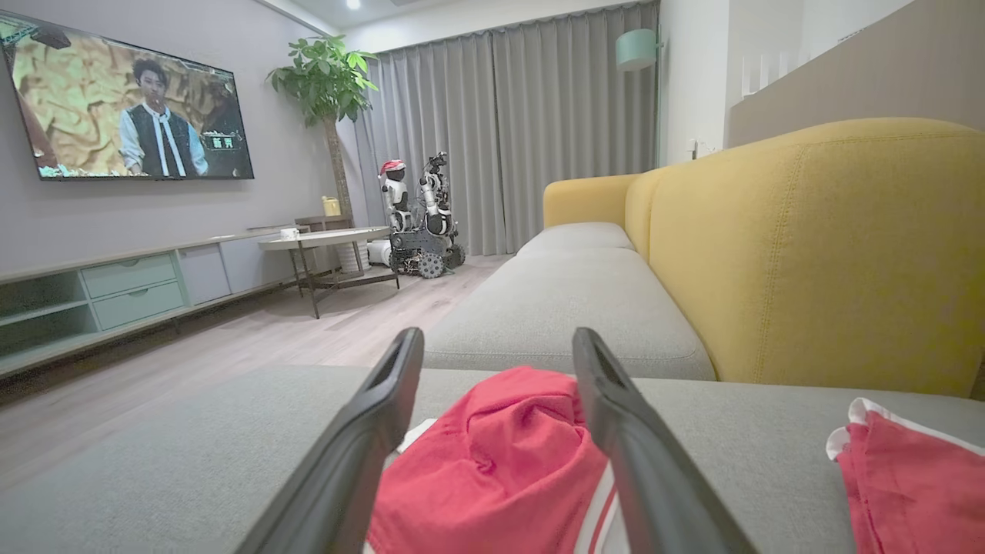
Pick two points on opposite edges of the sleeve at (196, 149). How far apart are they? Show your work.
Real size ~ 30.4 cm
Opposite edges: (189, 124), (204, 176)
Size in pixels = sqrt((204 - 189)**2 + (176 - 124)**2) = 54 px
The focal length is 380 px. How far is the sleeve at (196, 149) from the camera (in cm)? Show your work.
Depth = focal length * real size / size in pixels = 380 * 30.4 / 54 = 213.9 cm
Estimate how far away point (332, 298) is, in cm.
260.5
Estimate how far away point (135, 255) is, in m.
1.77
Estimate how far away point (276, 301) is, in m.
2.64
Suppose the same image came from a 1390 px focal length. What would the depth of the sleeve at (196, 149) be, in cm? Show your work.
Depth = focal length * real size / size in pixels = 1390 * 30.4 / 54 = 782.5 cm
